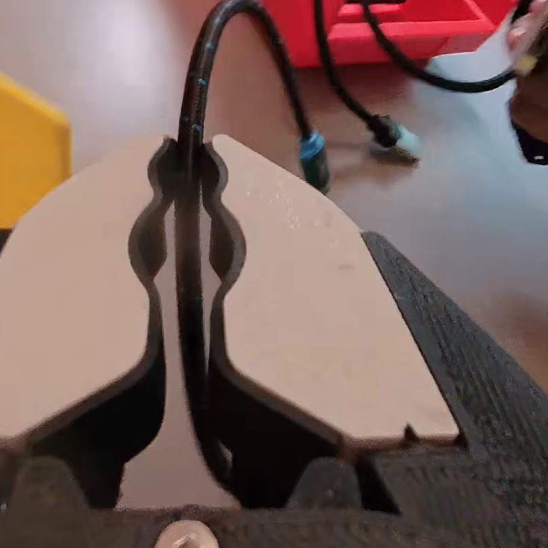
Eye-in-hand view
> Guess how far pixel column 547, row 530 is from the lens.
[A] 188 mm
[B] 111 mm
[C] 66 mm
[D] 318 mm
C
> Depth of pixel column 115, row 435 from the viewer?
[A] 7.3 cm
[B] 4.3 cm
A
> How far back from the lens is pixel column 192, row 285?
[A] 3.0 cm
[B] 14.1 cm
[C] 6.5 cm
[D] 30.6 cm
B
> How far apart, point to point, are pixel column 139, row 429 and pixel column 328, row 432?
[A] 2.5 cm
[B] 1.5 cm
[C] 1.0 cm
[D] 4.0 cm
A
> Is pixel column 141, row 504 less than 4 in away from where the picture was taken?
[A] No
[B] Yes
A
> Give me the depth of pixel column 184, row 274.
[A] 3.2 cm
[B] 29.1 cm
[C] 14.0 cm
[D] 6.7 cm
C
